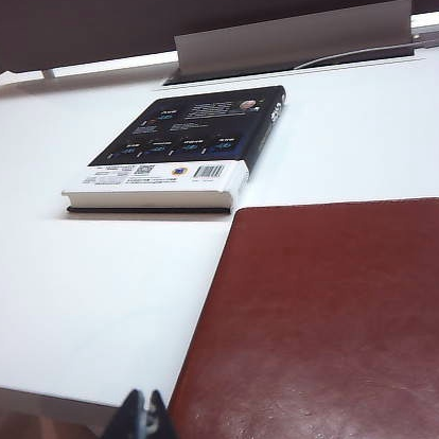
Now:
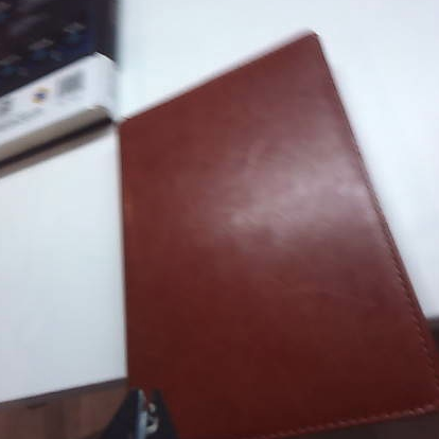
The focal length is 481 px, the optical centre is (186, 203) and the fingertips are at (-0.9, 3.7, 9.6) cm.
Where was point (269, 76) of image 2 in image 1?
[393, 215]
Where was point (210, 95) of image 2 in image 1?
[332, 213]
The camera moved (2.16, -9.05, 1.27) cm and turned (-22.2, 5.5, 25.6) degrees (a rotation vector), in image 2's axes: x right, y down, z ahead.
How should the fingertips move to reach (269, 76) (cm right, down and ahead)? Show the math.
Match in image 1: (393, 215)
Lens distortion: small
With the camera's turn undone = (393, 215) rotated by (22.2, -5.5, -25.6) degrees = (300, -60)
Shift in y = -60 - 76 = -136 px
Pixels from centre = -60 - 203 = -263 px
Depth = (focal length * move down - pixels from centre * move ahead) / shift = (481 * (-9.05) - (-263) * 1.27) / (-136) = (-4353.05 - (-334.01)) / (-136) = -4019.04 / (-136) = 29.6 cm
Right of the camera = (x - centre x) * depth / focal length = (269 - 186) * 29.6 / 481 = 5.1 cm
Down from the camera = (y - centre y) * depth / focal length = (76 - 203) * 29.6 / 481 = -7.8 cm
From the fingertips = (right, down, depth) - fingertips = (5.1, -7.8, 29.6) - (-0.9, 3.7, 9.6) = (6.0, -11.5, 20.0) cm
Would closing now pinch that exact spot? no
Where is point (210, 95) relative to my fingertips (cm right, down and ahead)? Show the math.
Match in image 1: (332, 213)
Lens distortion: small
With the camera's turn undone = (332, 213) rotated by (22.2, -5.5, -25.6) degrees = (241, -34)
Shift in y = -34 - 95 = -129 px
Pixels from centre = -34 - 203 = -237 px
Depth = (focal length * move down - pixels from centre * move ahead) / shift = (481 * (-9.05) - (-237) * 1.27) / (-129) = (-4353.05 - (-300.99)) / (-129) = -4052.06 / (-129) = 31.4 cm
Right of the camera = (x - centre x) * depth / focal length = (210 - 186) * 31.4 / 481 = 1.6 cm
Down from the camera = (y - centre y) * depth / focal length = (95 - 203) * 31.4 / 481 = -7.1 cm
From the fingertips = (right, down, depth) - fingertips = (1.6, -7.1, 31.4) - (-0.9, 3.7, 9.6) = (2.5, -10.8, 21.8) cm
Would closing now pinch that exact spot? no
